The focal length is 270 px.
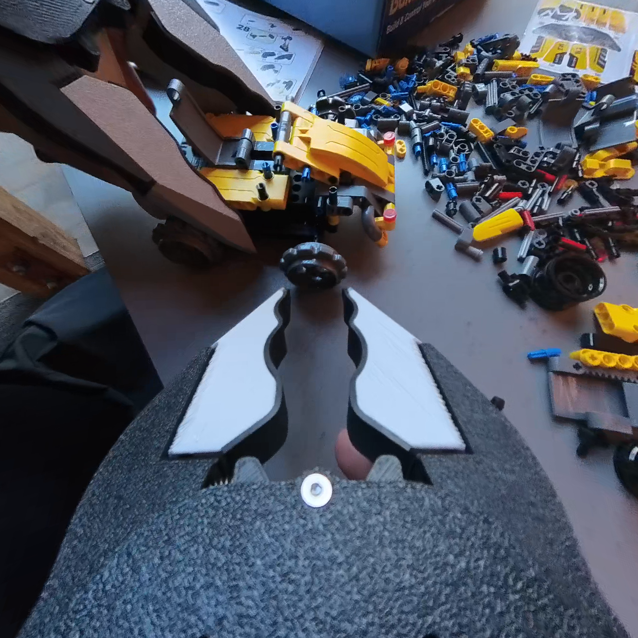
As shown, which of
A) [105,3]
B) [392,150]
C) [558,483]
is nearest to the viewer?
[105,3]

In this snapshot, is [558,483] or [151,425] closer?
[151,425]

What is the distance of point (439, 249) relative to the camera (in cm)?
18.7

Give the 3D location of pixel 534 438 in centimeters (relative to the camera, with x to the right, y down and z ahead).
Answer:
(11.7, 6.4, 14.5)

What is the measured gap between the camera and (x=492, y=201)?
193 mm

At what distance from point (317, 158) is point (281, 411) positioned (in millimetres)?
138

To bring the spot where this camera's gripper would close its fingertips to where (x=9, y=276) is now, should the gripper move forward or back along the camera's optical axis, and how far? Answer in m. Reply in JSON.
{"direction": "forward", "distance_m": 0.655}

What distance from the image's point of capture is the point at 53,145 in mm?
112

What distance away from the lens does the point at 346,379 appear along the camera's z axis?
158 millimetres

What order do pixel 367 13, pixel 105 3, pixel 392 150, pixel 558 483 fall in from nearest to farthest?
pixel 105 3 < pixel 558 483 < pixel 392 150 < pixel 367 13

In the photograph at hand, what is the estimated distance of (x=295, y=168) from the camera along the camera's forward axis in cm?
15.1

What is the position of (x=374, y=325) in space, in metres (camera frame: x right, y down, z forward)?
(0.022, 0.002, 0.106)

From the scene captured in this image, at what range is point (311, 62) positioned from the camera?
0.847 feet

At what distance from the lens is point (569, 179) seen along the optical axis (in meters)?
0.200

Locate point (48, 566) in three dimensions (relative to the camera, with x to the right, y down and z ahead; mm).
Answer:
(-126, 115, 124)

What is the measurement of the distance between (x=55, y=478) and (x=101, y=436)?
0.050 meters

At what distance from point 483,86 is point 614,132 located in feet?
0.344

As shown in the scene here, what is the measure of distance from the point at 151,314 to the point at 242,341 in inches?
4.49

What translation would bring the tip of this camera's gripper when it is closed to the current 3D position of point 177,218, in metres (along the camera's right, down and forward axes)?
(-0.084, -0.045, 0.006)

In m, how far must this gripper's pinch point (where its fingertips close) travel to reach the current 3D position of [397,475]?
0.108

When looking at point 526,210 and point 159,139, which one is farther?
point 526,210

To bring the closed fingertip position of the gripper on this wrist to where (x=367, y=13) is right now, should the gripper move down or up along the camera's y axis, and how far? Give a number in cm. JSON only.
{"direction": "up", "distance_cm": 24.2}

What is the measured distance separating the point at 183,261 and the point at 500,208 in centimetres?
22.3

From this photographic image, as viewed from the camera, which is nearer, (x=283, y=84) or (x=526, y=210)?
(x=526, y=210)

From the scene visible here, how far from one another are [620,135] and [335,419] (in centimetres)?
29.3

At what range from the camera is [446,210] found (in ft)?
0.644

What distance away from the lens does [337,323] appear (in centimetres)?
17.0
